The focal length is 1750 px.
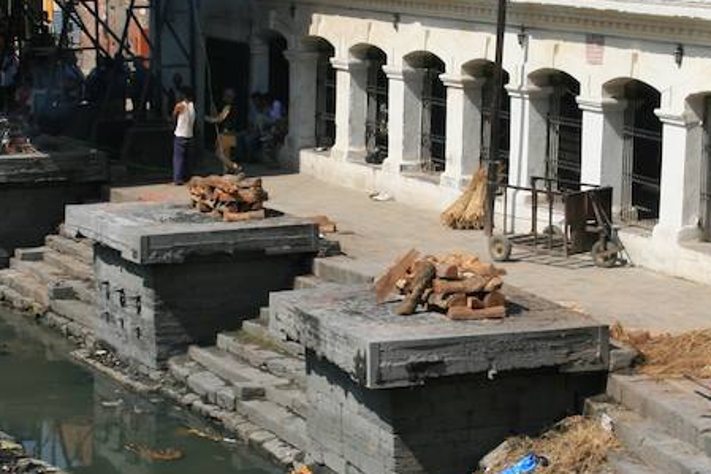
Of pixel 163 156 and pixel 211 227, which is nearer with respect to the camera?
pixel 211 227

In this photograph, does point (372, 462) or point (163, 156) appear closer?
point (372, 462)

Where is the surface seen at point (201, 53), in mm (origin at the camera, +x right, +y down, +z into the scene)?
(-2394, -2873, 27525)

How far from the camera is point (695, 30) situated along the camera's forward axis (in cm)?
1852

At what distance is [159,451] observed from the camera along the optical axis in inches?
672

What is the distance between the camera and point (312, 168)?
2668 cm

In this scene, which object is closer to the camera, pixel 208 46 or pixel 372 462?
pixel 372 462

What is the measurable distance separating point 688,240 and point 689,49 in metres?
2.08

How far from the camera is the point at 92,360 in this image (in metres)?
20.2

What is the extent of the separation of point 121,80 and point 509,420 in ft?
49.1

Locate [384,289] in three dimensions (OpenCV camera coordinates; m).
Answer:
(0.25, 0.46, 15.30)

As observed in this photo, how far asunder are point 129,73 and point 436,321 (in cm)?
1450

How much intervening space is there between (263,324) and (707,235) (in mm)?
4963

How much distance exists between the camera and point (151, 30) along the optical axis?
28333 mm

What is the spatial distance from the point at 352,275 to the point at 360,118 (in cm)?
794

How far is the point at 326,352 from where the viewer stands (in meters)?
14.5

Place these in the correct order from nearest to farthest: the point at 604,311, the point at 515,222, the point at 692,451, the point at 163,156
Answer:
the point at 692,451, the point at 604,311, the point at 515,222, the point at 163,156

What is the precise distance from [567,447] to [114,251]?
24.1 ft

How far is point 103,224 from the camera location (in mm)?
19610

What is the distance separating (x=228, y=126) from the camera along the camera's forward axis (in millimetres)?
28333

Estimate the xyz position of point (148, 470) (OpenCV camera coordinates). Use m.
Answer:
(-1.94, 2.18, 16.65)

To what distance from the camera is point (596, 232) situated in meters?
19.8

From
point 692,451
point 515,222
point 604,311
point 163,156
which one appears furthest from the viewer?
point 163,156
